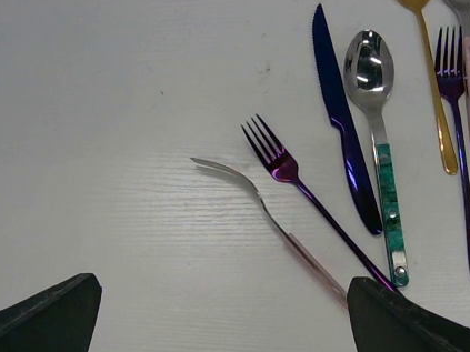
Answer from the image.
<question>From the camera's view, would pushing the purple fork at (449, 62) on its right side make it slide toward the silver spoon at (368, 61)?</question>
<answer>Yes</answer>
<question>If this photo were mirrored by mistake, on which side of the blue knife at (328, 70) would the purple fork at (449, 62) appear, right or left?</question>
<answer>Left</answer>
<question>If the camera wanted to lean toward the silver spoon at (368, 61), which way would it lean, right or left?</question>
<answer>Right</answer>
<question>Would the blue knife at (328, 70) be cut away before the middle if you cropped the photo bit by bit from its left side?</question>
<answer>No</answer>
